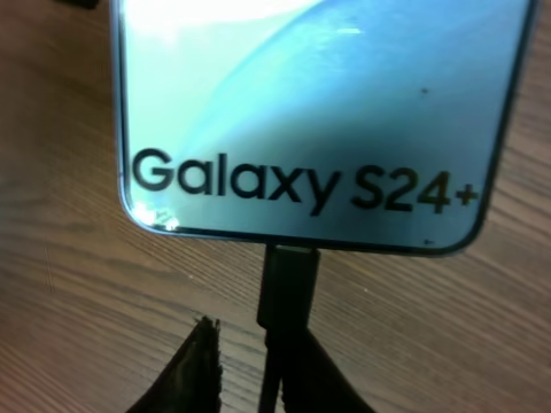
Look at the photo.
point (x=421, y=154) distance from lens ... 2.8in
depth at point (x=476, y=119) ... 2.7in
point (x=304, y=274) depth ... 3.2in
closer to viewer point (x=106, y=16) vs point (x=536, y=350) ... point (x=536, y=350)
nearer the camera, point (x=186, y=117) or point (x=49, y=247) ... point (x=186, y=117)
estimated 3D distance, point (x=106, y=16) to point (x=421, y=154) ... 10.7in
